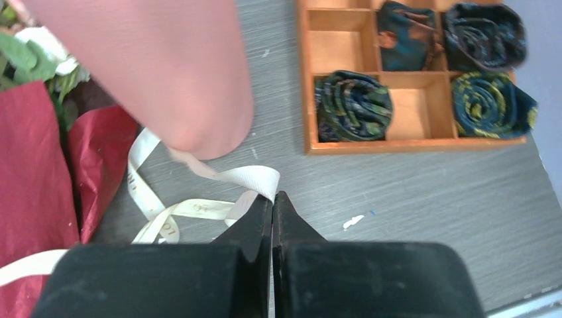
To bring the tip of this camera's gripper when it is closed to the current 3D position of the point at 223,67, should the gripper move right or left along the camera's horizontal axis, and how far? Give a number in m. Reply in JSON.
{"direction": "left", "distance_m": 0.034}

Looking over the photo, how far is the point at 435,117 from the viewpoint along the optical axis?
366mm

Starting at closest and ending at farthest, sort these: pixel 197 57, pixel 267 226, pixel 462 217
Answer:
pixel 267 226 < pixel 197 57 < pixel 462 217

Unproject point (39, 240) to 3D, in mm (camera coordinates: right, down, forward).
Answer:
(-249, 81, 296)

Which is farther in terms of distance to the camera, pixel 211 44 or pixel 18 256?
pixel 18 256

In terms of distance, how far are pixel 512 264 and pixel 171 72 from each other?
454 mm

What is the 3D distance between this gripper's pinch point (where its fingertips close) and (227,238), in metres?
0.065

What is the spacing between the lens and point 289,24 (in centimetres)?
39.2

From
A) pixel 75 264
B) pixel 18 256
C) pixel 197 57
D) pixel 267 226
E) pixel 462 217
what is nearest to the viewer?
pixel 75 264

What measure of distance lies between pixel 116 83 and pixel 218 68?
0.061 meters

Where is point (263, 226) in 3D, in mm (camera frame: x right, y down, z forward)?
(-5, 21, 95)

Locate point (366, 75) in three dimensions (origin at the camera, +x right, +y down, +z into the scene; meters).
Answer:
(0.098, -0.096, 0.313)

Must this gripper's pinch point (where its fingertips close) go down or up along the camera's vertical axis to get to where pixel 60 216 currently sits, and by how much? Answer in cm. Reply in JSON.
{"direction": "down", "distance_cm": 3.7}

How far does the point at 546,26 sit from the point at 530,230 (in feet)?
0.876

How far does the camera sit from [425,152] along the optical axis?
0.379m

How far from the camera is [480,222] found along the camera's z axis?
371 millimetres

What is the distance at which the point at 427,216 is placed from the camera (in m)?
0.367

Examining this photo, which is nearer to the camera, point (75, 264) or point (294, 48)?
point (75, 264)

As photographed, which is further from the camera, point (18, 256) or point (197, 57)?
point (18, 256)

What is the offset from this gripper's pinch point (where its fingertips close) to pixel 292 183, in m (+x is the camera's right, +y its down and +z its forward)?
(0.022, 0.008, 0.211)

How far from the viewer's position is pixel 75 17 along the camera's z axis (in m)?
0.110

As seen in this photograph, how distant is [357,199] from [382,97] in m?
0.130

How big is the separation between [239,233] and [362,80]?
269 millimetres

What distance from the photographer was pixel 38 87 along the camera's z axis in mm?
282

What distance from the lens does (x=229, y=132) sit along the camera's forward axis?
29.4cm

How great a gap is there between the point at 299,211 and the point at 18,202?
0.304m

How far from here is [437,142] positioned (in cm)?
33.3
